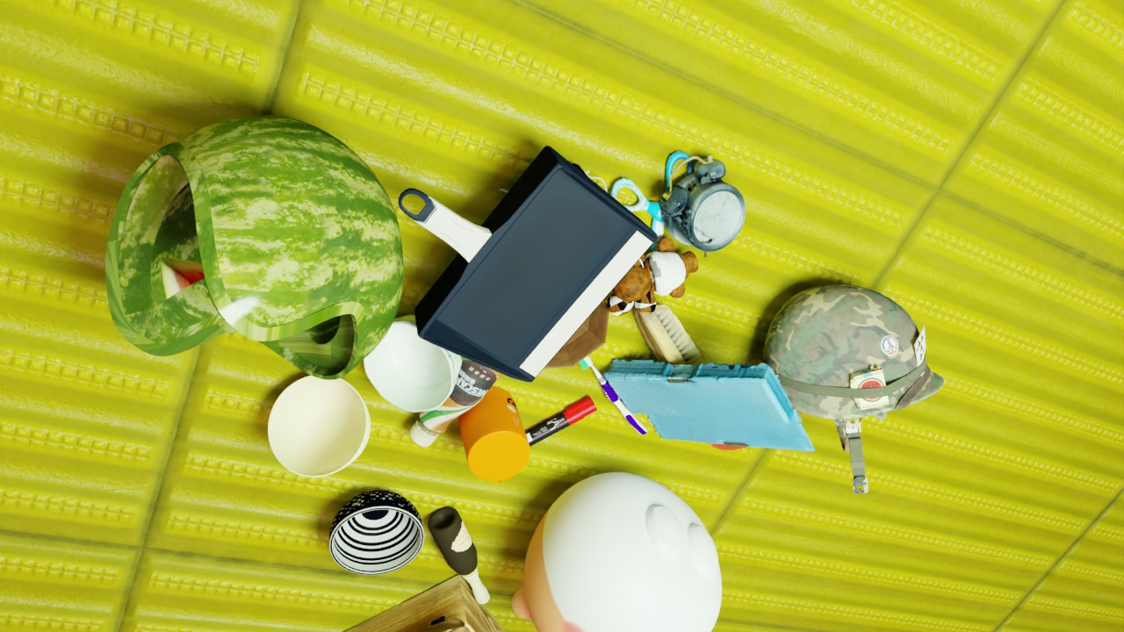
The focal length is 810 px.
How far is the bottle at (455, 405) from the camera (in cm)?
99.3
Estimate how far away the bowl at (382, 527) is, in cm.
106.5
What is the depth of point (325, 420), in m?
0.924
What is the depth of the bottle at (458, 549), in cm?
115.4
